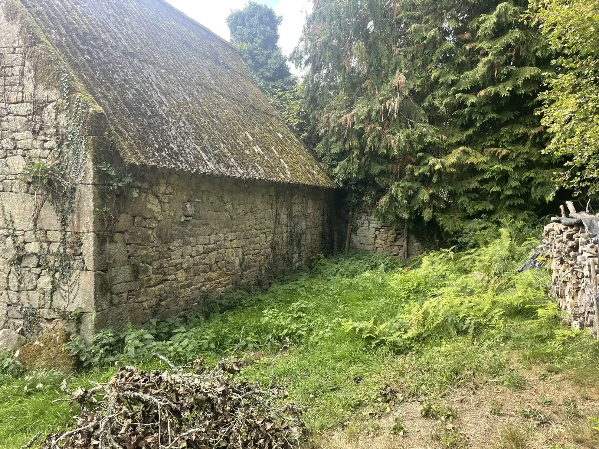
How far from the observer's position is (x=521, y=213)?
8.77 meters

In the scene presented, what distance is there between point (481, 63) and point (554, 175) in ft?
10.1

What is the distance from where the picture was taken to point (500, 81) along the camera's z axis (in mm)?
8609

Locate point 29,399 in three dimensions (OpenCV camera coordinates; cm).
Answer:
(-291, 189, 389)

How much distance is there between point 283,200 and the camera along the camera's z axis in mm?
9102

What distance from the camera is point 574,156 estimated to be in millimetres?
7637

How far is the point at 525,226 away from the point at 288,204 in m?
5.78

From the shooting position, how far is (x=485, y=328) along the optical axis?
4.70 metres

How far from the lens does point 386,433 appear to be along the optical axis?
327 cm

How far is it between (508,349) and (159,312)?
4.90 metres

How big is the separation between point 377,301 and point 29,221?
5677mm

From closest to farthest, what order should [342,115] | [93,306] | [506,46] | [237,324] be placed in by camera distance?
[93,306] < [237,324] < [506,46] < [342,115]

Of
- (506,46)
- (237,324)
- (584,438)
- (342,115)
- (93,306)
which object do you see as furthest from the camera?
(342,115)

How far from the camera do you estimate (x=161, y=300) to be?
227 inches

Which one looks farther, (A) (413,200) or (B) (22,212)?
(A) (413,200)

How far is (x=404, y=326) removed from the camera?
4996 mm

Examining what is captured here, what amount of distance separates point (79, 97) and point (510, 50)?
903 centimetres

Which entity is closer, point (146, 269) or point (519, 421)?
point (519, 421)

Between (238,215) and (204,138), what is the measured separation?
1.69 m

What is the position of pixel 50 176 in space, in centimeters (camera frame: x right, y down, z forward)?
(-333, -64, 484)

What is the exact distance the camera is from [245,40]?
1436 centimetres

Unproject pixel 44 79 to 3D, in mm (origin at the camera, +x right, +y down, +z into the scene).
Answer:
(-3429, -1949, 4848)

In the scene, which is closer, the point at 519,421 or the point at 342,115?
the point at 519,421
